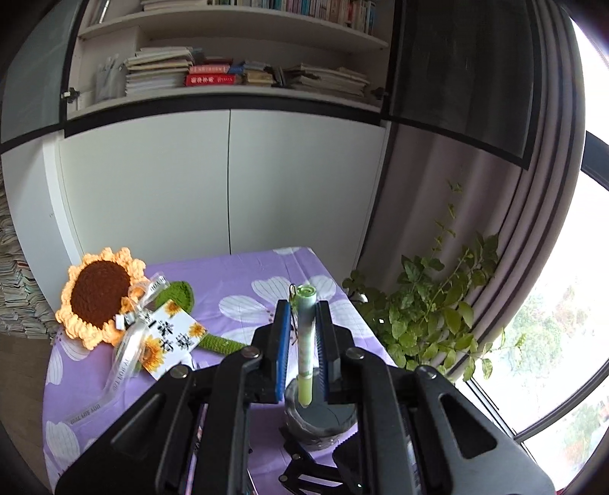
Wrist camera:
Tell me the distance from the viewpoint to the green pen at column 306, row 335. 12.1 cm
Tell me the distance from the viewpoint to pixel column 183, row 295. 36.1 cm
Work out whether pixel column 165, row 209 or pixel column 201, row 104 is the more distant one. Pixel column 165, row 209
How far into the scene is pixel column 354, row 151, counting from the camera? 71.7 cm
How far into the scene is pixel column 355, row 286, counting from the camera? 72.2 cm
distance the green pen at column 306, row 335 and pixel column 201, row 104 60.8 cm
